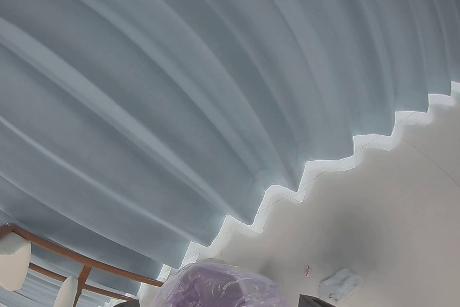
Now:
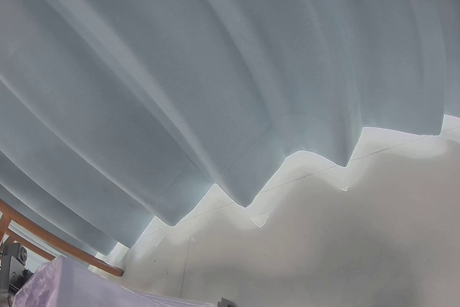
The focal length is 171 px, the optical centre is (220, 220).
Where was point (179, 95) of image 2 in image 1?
[211, 181]
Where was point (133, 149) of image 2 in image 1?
[181, 206]
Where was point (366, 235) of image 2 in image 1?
[313, 224]
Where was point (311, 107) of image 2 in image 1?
[273, 168]
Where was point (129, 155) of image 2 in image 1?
[179, 210]
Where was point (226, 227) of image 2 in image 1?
[241, 238]
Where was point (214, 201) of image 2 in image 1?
[229, 225]
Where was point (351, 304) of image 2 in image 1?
[311, 258]
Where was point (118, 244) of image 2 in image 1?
[162, 269]
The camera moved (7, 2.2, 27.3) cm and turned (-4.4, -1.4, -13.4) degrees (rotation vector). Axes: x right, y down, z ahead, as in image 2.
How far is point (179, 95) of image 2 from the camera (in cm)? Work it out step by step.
Same point in image 1: (211, 181)
Lens distortion: too large to triangulate
Estimated depth ≈ 19.7 cm
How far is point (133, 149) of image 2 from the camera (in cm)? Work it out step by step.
Same point in image 1: (181, 206)
Lens distortion: too large to triangulate
Estimated depth ≈ 30.2 cm
